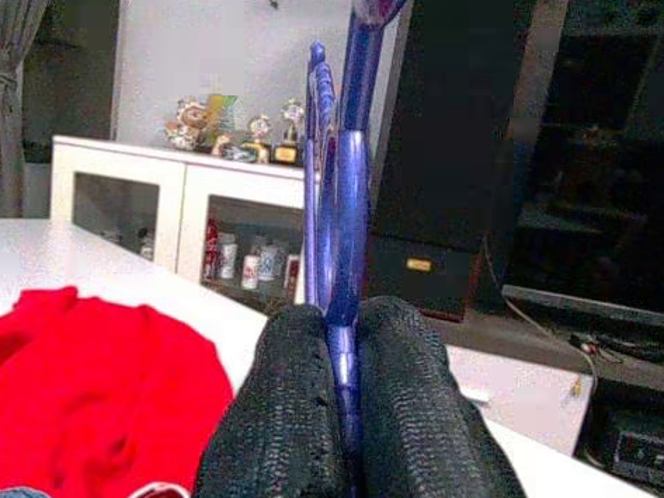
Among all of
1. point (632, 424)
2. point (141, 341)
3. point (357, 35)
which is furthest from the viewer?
point (632, 424)

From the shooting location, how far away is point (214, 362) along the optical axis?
54.5 cm

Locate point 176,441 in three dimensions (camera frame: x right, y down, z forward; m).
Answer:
(-0.111, 0.137, 0.393)

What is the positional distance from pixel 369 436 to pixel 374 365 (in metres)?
0.01

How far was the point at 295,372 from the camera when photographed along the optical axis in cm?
7.2

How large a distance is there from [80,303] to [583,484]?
0.49 meters

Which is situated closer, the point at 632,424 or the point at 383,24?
the point at 383,24

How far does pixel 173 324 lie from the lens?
57.6 cm

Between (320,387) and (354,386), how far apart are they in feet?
0.04

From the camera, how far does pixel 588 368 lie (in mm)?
1215

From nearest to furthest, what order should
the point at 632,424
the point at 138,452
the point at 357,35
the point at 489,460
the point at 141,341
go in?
1. the point at 489,460
2. the point at 357,35
3. the point at 138,452
4. the point at 141,341
5. the point at 632,424

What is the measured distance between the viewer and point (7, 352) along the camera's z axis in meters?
0.46

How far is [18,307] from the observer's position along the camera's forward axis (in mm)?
521

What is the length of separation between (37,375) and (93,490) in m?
0.14

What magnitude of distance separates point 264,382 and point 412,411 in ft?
0.06

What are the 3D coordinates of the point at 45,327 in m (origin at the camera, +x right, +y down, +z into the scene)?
(-0.258, 0.071, 0.491)

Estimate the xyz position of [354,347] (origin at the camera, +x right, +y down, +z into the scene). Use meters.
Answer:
(0.003, 0.015, 0.087)

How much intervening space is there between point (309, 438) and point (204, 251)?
1.36 metres

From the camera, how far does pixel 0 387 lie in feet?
1.31

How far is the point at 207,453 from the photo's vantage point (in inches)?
2.59

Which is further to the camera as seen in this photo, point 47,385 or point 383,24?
point 47,385

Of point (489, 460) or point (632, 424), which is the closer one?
point (489, 460)

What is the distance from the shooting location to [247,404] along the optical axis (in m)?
0.07
